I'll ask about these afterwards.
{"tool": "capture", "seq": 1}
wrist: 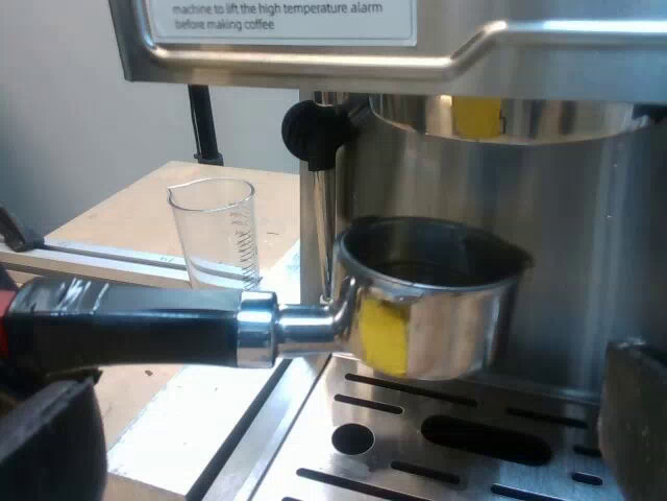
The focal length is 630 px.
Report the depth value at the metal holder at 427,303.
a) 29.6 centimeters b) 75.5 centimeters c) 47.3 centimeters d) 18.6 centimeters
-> d) 18.6 centimeters
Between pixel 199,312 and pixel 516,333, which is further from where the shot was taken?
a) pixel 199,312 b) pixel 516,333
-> b) pixel 516,333
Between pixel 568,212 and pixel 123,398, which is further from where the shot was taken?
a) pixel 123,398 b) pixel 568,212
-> a) pixel 123,398
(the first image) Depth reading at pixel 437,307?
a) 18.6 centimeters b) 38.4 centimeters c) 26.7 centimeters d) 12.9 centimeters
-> a) 18.6 centimeters
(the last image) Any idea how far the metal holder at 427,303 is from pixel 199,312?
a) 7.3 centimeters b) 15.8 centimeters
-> a) 7.3 centimeters
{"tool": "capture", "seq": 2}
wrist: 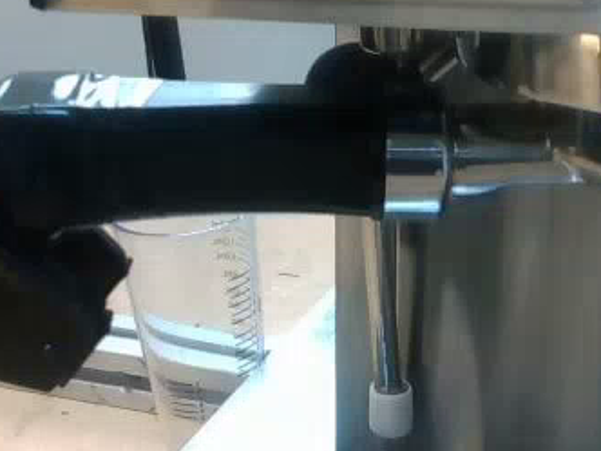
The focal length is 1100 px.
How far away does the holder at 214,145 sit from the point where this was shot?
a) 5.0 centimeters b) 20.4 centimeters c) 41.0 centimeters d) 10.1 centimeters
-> b) 20.4 centimeters
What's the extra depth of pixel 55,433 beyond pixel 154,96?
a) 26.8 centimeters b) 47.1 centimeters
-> a) 26.8 centimeters
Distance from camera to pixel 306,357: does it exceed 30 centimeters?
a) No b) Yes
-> b) Yes
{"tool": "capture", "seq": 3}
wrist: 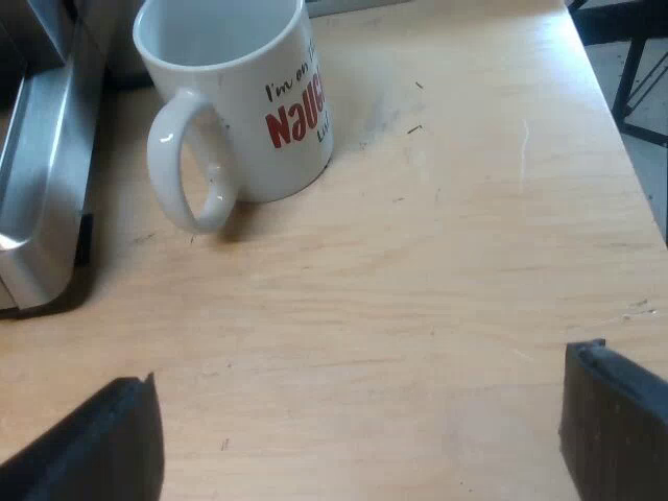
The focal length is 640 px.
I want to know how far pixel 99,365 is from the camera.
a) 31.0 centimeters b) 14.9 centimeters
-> a) 31.0 centimeters
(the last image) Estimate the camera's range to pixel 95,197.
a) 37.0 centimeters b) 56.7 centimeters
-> a) 37.0 centimeters
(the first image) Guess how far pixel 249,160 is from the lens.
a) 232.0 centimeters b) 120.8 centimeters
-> b) 120.8 centimeters
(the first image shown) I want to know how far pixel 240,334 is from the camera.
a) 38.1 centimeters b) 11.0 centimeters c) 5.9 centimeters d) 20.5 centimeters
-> d) 20.5 centimeters
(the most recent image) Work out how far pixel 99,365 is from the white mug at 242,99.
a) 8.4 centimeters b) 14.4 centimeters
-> b) 14.4 centimeters
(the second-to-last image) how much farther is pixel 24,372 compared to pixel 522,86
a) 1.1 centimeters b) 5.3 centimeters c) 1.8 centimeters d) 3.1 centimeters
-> d) 3.1 centimeters
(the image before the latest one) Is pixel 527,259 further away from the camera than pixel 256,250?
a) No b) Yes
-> a) No
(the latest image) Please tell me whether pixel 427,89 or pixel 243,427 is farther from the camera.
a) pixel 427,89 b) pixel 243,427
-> a) pixel 427,89
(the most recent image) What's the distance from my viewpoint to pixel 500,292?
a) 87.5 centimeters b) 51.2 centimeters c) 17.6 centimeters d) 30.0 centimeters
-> d) 30.0 centimeters
